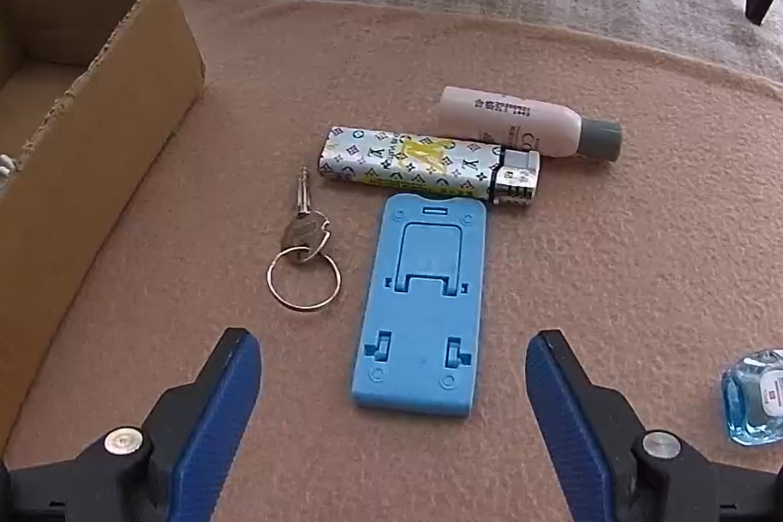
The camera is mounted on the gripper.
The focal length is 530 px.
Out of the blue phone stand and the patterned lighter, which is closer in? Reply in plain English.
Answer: The blue phone stand is nearer the lens.
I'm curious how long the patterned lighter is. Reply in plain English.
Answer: Roughly 8.0 centimeters at its longest.
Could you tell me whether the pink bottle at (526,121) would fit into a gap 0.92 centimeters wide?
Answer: No.
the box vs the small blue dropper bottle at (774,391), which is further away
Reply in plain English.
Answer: The box is further away.
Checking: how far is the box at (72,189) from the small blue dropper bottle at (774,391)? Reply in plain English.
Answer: I get 24.4 centimeters.
